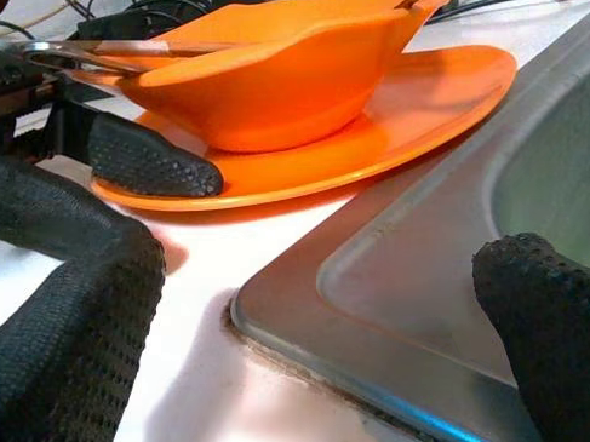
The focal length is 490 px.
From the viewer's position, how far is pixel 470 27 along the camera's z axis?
42.1 cm

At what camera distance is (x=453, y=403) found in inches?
3.91

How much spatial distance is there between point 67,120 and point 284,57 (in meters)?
0.100

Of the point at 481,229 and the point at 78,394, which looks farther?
the point at 481,229

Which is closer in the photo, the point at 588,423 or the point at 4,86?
the point at 588,423

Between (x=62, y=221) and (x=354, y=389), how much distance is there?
0.325ft

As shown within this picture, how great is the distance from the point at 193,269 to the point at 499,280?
112 millimetres

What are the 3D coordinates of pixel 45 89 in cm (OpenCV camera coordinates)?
(-9.8, -5.2, 18.9)

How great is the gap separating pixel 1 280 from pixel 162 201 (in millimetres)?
79

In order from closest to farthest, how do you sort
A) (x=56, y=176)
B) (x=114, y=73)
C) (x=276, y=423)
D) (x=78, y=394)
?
(x=78, y=394) < (x=276, y=423) < (x=56, y=176) < (x=114, y=73)

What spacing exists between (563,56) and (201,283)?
273mm

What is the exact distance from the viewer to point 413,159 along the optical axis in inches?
7.85

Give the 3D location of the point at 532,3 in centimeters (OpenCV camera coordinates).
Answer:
(21.9, -20.0, 43.6)

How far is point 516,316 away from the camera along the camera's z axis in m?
0.085

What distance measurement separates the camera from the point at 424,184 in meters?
0.184

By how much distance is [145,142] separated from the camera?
0.621 feet

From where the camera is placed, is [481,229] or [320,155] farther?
[320,155]

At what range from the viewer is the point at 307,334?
126 millimetres

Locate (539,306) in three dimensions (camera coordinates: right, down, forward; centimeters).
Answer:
(4.0, 1.4, 7.8)

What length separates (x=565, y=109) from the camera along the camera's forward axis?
251mm

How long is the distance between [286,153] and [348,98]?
0.127 ft

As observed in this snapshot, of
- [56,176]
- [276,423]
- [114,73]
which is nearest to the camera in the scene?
[276,423]

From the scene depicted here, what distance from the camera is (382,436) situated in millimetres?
100
